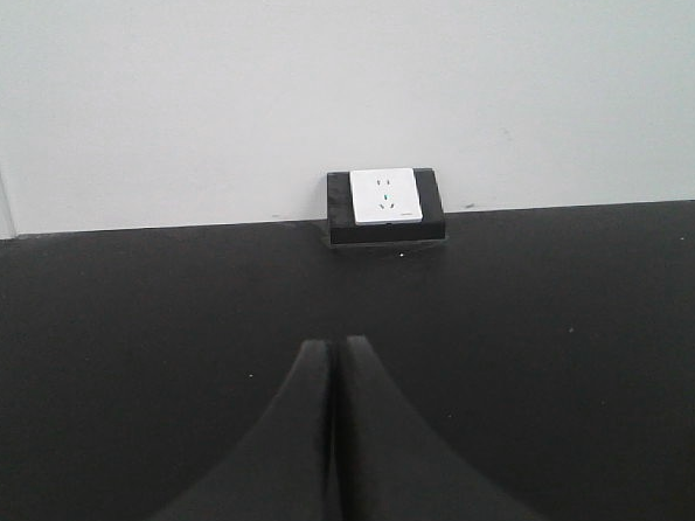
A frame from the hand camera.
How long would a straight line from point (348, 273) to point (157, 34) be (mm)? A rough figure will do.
about 366 mm
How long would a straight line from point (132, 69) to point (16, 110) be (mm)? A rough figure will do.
about 154 mm
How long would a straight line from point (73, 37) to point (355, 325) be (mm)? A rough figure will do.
about 480 mm
